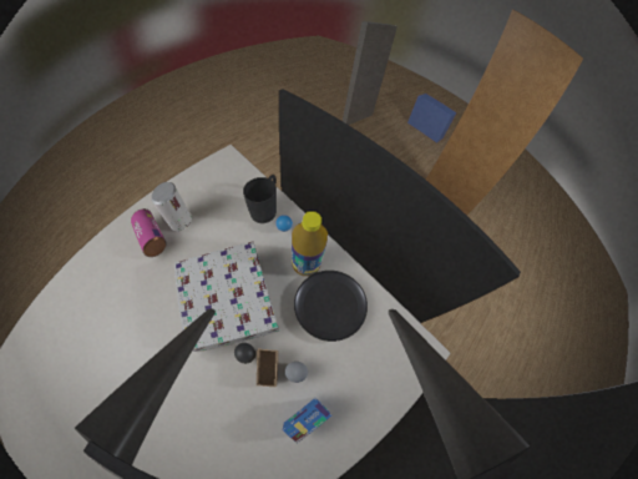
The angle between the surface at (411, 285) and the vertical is 0°.
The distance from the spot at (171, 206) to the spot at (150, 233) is 9 centimeters.
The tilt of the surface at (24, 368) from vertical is 90°.
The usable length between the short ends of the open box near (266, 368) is 7 centimeters.
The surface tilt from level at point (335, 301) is 0°.
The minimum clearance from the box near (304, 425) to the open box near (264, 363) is 7 centimeters.
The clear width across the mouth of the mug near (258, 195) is 7 centimeters.
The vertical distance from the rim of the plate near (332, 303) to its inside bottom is 1 centimeter.
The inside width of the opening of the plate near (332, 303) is 15 centimeters.
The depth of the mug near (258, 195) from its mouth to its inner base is 8 centimeters.
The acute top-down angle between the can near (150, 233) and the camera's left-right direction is 46°.
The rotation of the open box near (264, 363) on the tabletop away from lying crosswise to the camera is 89°.
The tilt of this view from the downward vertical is 30°.
